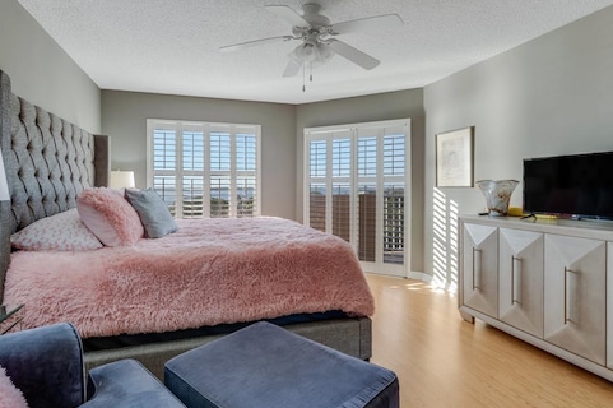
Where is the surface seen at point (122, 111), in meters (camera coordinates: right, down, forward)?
(-2.39, -1.20, 4.42)

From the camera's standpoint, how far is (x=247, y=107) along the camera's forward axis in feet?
16.5

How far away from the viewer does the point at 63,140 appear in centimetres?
274

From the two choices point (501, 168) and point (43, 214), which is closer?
point (43, 214)

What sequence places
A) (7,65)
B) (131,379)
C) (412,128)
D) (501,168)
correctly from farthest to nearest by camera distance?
(412,128), (501,168), (7,65), (131,379)

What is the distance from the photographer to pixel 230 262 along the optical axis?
184 centimetres

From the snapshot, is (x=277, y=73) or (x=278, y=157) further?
(x=278, y=157)

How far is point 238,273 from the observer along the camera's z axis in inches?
72.0

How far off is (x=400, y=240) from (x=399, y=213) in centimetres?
35

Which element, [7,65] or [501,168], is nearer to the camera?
[7,65]

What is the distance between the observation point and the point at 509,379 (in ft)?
7.03

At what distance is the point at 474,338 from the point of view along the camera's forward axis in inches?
107

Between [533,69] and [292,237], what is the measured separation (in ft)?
8.44

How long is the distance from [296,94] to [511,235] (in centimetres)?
317

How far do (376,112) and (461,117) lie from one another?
1202 mm

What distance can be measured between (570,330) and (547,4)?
2.15 m

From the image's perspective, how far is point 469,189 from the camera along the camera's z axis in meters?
3.79

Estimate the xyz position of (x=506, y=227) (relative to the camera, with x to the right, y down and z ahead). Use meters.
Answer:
(1.50, 0.18, 2.69)

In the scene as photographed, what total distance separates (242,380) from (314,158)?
419 cm

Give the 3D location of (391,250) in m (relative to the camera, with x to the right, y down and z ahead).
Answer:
(1.13, 0.62, 4.72)

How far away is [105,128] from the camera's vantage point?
436 centimetres

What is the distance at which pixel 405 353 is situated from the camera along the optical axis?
2.44 m

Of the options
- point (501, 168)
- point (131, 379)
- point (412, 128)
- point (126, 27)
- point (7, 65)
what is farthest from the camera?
point (412, 128)
